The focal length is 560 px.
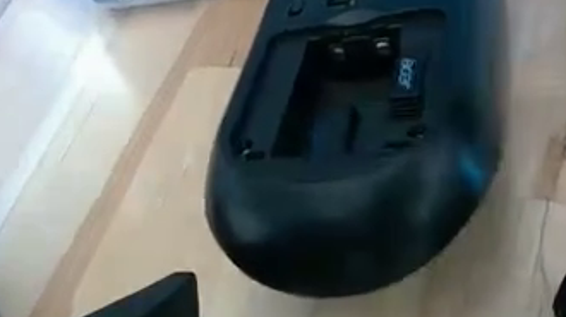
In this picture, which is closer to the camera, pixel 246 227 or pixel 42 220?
pixel 246 227

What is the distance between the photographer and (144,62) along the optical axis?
0.204 metres

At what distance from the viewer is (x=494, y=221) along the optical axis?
0.123m

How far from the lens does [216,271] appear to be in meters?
0.146

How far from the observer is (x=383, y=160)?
0.102 metres

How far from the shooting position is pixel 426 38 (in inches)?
4.67

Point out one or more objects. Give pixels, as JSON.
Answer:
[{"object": "black mouse", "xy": [364, 96]}]

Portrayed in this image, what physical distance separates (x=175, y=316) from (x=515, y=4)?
124mm

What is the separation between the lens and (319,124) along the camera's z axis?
0.123 metres

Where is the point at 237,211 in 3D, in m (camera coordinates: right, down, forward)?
(-0.009, 0.011, 0.110)

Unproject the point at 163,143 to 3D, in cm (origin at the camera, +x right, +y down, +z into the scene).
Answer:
(-3.7, -0.4, 17.9)

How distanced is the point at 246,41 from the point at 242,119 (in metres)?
0.071

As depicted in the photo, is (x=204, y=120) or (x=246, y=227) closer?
(x=246, y=227)

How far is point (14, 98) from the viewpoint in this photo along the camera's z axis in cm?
22.2

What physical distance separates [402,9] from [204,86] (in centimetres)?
8.0

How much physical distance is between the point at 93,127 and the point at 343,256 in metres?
0.124

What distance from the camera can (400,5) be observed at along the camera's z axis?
4.95 inches
